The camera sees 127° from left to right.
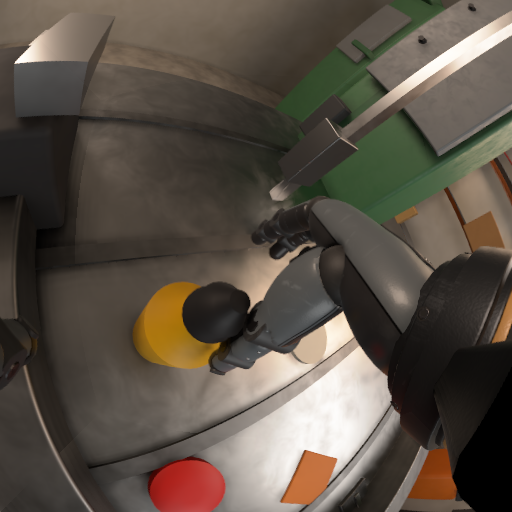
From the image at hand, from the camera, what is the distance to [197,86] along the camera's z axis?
1.688 ft

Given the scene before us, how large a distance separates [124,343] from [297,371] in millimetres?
273

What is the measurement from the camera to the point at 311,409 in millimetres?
334

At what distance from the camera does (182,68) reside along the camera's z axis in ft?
7.035

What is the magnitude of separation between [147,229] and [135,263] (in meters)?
0.054

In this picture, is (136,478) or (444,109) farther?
(444,109)

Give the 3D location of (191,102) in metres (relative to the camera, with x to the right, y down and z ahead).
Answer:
(-0.160, -0.380, 0.468)

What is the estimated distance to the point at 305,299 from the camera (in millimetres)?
87

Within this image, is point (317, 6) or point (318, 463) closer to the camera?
point (318, 463)

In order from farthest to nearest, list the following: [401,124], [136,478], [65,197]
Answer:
[401,124] > [65,197] > [136,478]

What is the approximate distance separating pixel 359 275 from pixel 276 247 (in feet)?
0.478

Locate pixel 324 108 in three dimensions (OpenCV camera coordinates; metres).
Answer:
(0.211, -0.455, 0.589)

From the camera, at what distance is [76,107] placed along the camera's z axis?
0.379 feet

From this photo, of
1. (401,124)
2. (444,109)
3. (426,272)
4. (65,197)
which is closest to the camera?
(426,272)

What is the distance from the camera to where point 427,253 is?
242.3 cm

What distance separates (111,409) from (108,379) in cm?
3.6

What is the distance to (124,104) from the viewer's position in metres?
0.345

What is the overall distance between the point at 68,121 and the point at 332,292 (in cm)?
30.3

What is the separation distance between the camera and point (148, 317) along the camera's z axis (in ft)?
0.493

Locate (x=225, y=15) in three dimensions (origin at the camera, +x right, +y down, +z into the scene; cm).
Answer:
(-39.9, -314.5, 180.9)

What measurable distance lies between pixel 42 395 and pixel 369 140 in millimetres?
800

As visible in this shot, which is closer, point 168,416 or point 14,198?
point 14,198

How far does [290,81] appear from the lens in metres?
3.258
